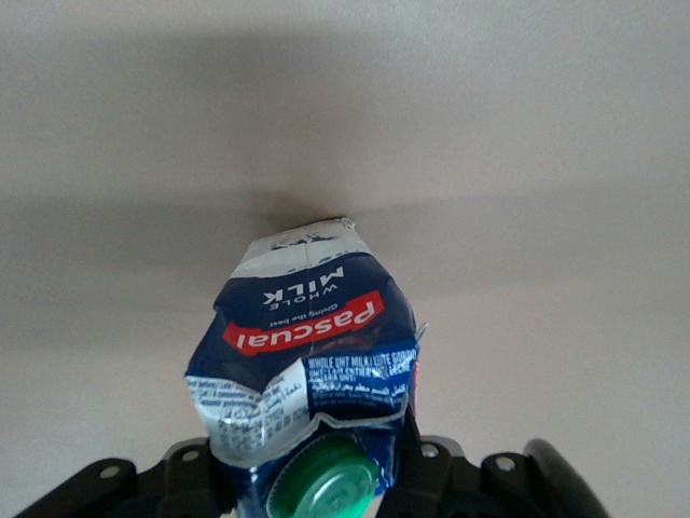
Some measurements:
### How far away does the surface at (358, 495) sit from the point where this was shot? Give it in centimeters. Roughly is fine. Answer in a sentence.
The range from the camera to the surface at (358, 495) is 12 centimeters.

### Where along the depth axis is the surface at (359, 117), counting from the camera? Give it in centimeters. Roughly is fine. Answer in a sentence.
The surface at (359, 117) lies at roughly 26 centimeters from the camera.

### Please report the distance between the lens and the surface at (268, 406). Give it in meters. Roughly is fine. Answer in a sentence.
From the lens, the surface at (268, 406) is about 0.11 meters away.

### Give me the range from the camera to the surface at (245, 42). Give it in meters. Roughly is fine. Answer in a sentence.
The surface at (245, 42) sits 0.24 meters from the camera.

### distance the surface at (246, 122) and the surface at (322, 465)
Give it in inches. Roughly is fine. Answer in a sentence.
Measured point to point, the surface at (246, 122) and the surface at (322, 465) are 8 inches apart.

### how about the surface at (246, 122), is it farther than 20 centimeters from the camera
yes

